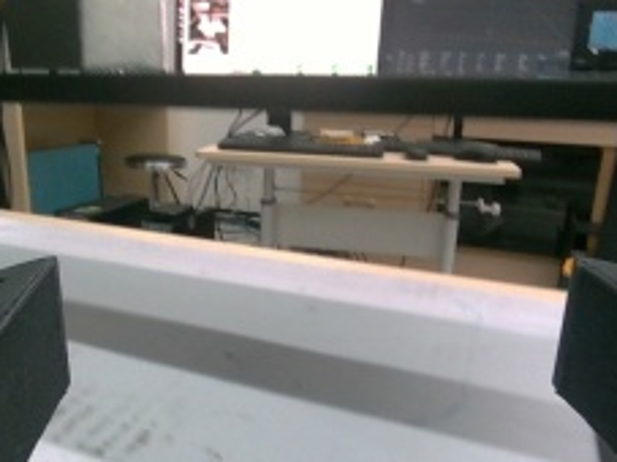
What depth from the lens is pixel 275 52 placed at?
1.748 meters

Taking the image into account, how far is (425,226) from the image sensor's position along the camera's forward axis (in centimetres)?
183.6

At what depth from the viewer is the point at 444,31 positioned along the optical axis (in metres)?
1.789

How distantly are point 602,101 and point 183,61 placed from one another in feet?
5.889

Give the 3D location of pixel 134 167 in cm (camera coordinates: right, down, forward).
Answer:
(-88.7, -32.4, 295.4)

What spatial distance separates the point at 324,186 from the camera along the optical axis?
2.370 m

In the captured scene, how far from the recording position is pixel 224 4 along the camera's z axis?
175.7 cm

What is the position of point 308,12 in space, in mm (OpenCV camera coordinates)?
(-4, -617, 1701)

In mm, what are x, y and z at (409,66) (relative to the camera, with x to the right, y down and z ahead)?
(294, -489, 1817)

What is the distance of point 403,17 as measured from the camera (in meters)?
1.808

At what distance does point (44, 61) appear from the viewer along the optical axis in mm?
3051

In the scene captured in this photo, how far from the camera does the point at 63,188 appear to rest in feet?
9.984

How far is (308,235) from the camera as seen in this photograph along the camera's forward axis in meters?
1.857

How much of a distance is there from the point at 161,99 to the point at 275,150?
138.9cm

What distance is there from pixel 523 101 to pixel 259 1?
5.573ft
